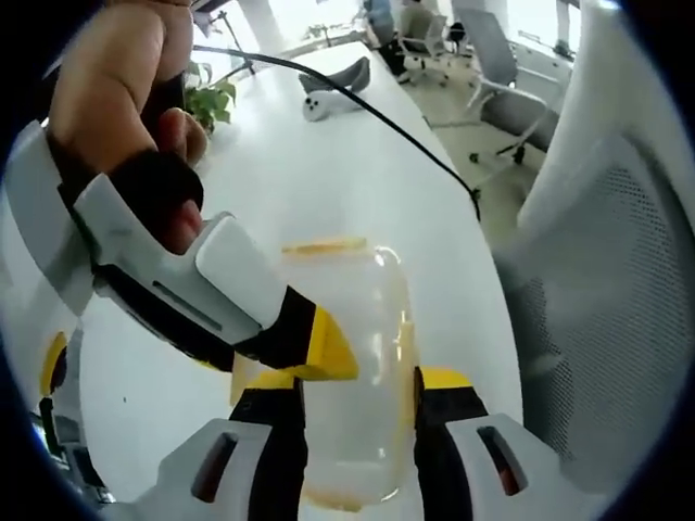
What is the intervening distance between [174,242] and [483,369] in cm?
22.1

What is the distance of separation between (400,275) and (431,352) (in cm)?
7.8

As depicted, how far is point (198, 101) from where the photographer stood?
1.204 ft

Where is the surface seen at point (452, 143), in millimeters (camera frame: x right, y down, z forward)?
(677, -802, 1325)

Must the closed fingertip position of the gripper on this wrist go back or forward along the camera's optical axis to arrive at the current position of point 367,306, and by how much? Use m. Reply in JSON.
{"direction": "forward", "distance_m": 0.085}

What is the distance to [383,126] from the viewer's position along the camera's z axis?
0.347m

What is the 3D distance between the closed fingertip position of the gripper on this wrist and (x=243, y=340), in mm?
73

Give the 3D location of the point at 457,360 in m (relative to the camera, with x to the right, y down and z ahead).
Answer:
(0.088, 0.084, 0.168)

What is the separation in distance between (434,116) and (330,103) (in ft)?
5.255

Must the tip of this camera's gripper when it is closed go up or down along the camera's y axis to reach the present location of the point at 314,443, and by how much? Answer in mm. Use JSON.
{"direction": "down", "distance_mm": 112}

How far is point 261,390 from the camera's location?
2.89 inches

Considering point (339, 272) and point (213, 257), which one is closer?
point (213, 257)

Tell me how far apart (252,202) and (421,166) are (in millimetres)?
252

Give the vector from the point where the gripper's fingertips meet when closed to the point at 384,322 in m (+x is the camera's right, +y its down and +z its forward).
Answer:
(0.031, 0.004, 0.074)

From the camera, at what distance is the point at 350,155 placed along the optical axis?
0.321 meters

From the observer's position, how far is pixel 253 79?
971 mm

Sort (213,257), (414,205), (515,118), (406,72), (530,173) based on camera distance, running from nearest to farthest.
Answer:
(213,257) → (414,205) → (515,118) → (530,173) → (406,72)

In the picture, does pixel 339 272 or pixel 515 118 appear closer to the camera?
pixel 339 272

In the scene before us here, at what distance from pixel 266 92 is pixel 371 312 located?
0.900m

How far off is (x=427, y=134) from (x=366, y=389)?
358 millimetres

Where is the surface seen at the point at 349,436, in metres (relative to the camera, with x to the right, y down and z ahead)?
(-0.003, 0.150, 0.155)

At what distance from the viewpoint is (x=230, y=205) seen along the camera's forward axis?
334 mm

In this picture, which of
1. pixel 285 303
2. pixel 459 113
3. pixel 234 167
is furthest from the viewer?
pixel 459 113

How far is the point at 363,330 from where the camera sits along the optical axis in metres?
0.199

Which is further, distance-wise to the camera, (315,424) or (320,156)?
(320,156)

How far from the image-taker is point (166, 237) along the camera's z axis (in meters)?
0.060

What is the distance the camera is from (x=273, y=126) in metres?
0.450
